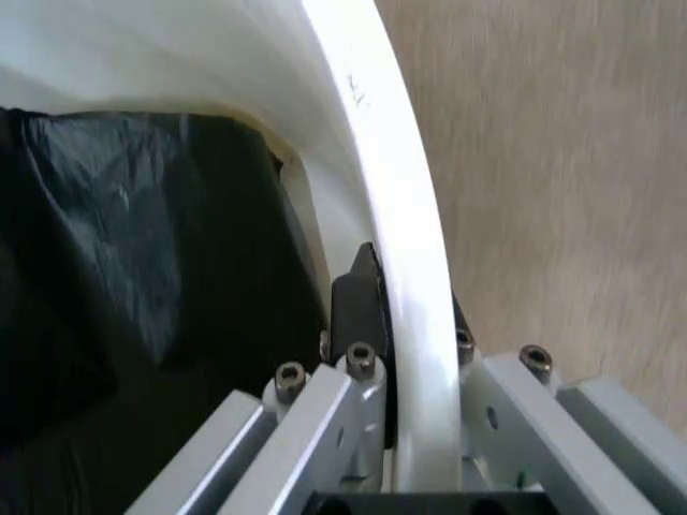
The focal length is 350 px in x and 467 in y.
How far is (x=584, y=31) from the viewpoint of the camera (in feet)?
1.128

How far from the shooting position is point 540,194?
35.9 cm

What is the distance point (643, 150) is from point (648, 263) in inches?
3.25

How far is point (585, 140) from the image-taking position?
0.348 metres

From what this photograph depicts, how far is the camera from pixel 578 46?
0.346m

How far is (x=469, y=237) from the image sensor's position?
0.377 metres

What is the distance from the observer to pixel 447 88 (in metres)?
0.375

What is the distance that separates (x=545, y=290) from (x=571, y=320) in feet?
0.111

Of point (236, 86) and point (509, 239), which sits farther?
point (509, 239)

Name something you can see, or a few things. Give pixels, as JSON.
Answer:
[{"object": "bin", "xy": [118, 258]}]

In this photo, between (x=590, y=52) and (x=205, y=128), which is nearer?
(x=205, y=128)

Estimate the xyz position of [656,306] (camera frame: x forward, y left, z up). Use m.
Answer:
(0.341, -0.308, -0.036)

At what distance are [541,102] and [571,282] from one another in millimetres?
142

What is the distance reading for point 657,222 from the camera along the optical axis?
33.7cm

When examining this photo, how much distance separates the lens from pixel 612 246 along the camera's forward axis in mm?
347

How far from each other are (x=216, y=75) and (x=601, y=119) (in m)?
0.364

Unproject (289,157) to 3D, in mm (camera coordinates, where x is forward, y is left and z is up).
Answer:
(195, 29, 42)
